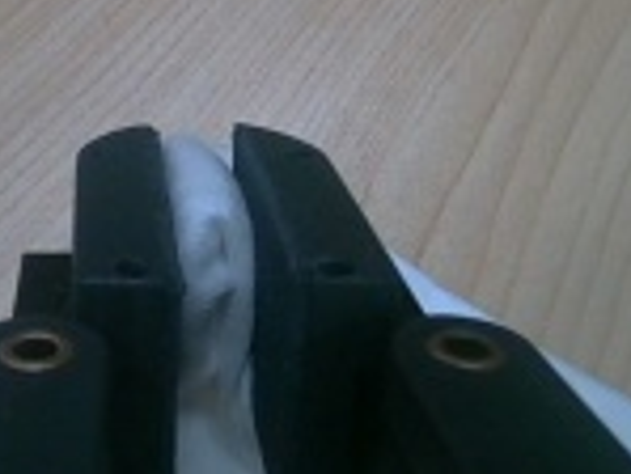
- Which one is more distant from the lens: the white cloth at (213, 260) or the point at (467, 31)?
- the point at (467, 31)
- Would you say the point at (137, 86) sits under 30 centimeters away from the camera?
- yep
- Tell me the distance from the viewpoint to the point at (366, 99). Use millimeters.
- around 192 millimeters
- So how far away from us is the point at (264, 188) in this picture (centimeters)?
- around 9.6 centimeters
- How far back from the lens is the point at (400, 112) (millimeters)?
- around 193 millimeters
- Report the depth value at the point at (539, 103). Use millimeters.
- around 200 millimeters
